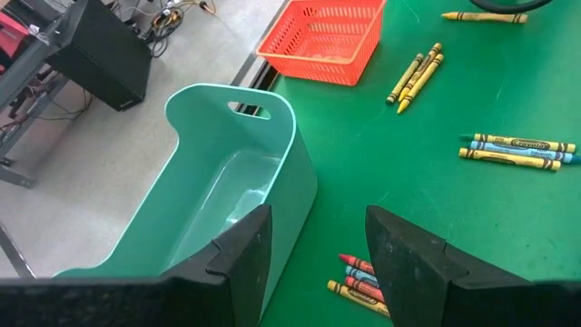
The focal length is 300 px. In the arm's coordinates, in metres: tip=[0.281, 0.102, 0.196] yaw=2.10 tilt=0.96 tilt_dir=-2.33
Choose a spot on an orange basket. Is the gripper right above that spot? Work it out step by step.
Orange basket: pixel (328, 41)
Spot straight below the gripper: (387, 295)
Error right in the picture ≈ -0.026 m
Error up in the picture ≈ 0.356 m
Picture right, in the arm's axes = (cos(yaw), sin(yaw)) = (cos(2.10), sin(2.10)) = (-0.505, 0.863)
Picture up, in the arm's axes = (-sin(yaw), cos(yaw)) = (-0.863, -0.505)
Move = error right · picture right + error up · picture up = -0.026 · (-0.505, 0.863) + 0.356 · (-0.863, -0.505) = (-0.294, -0.202) m
Goal = tip + move = (0.281, 0.102) + (-0.294, -0.202) = (-0.013, -0.100) m
Length of the move = √((-0.294)² + (-0.202)²) = 0.357 m
Lined up (within 0.02 m)? 0.357 ≥ 0.02, so no
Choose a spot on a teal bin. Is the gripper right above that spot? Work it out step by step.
Teal bin: pixel (227, 196)
Spot straight below the gripper: (387, 295)
Error right in the picture ≈ -0.182 m
Error up in the picture ≈ 0.130 m
Picture right, in the arm's axes = (cos(yaw), sin(yaw)) = (cos(2.10), sin(2.10)) = (-0.505, 0.863)
Picture up, in the arm's axes = (-sin(yaw), cos(yaw)) = (-0.863, -0.505)
Move = error right · picture right + error up · picture up = -0.182 · (-0.505, 0.863) + 0.130 · (-0.863, -0.505) = (-0.020, -0.223) m
Goal = tip + move = (0.281, 0.102) + (-0.020, -0.223) = (0.261, -0.121) m
Length of the move = √((-0.020)² + (-0.223)²) = 0.224 m
Lined up (within 0.02 m)? 0.224 ≥ 0.02, so no
